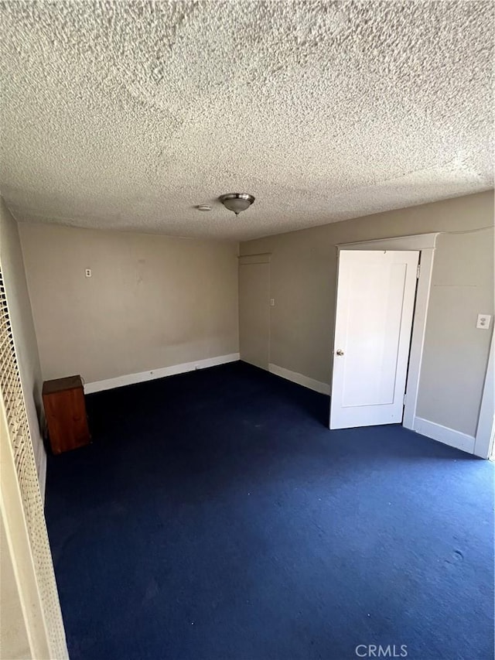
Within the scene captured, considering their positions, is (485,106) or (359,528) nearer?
(485,106)

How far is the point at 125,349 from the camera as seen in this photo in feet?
14.1

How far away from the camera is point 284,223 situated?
3.56 meters

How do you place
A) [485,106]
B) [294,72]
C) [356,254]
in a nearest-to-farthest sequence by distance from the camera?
[294,72]
[485,106]
[356,254]

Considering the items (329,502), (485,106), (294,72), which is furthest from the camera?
(329,502)

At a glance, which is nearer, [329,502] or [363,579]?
[363,579]

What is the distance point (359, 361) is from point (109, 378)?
3493mm

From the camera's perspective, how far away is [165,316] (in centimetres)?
462

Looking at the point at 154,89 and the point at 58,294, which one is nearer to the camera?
the point at 154,89

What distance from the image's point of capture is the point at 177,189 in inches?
84.6

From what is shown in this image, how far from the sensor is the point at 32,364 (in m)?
2.76

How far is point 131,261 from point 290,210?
8.29 ft

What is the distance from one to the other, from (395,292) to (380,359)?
0.72 metres

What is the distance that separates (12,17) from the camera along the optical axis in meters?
0.70

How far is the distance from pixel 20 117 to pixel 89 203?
1469 mm

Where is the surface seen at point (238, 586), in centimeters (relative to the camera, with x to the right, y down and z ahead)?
(-5, 141, 154)

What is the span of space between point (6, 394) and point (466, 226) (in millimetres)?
3286

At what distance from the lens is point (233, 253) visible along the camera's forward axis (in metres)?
5.20

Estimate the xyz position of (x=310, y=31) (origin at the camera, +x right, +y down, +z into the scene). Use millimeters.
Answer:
(176, -834, 780)

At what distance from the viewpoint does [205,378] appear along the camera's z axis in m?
4.61

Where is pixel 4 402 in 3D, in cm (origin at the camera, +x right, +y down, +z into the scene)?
(-55, 16, 63)

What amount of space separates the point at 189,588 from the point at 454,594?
1427 millimetres

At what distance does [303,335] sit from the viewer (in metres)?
4.21
